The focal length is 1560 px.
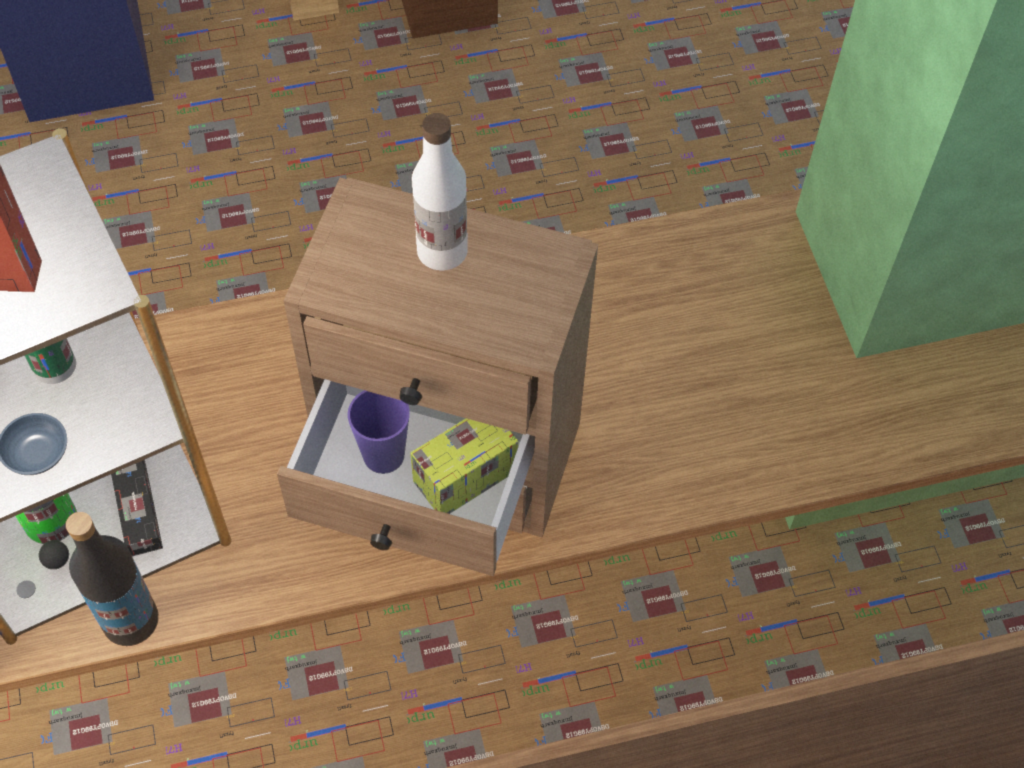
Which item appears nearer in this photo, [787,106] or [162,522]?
[162,522]

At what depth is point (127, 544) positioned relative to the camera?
2.091 meters

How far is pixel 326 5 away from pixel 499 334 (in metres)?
1.836

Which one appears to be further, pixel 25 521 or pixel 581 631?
pixel 581 631

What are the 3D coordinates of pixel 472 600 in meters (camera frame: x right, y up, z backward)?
(-0.070, -0.382, -2.753)

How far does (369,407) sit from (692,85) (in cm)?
163.3

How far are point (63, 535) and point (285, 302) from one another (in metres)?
0.550

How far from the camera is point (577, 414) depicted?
7.133ft

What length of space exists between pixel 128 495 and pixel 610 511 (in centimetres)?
66.3

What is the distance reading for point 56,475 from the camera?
185.3 cm

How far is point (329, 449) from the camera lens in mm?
2036

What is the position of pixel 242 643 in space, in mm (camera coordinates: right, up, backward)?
(-468, -450, -2708)

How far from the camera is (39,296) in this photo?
162.9 cm

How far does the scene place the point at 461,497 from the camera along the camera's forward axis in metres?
1.974

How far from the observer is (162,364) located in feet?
5.654

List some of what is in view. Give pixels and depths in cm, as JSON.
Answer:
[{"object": "box", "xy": [136, 509], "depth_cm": 211.8}, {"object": "bottle", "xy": [440, 198], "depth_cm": 172.1}]

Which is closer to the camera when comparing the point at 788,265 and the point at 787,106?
the point at 788,265

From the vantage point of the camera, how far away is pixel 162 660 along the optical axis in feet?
8.826
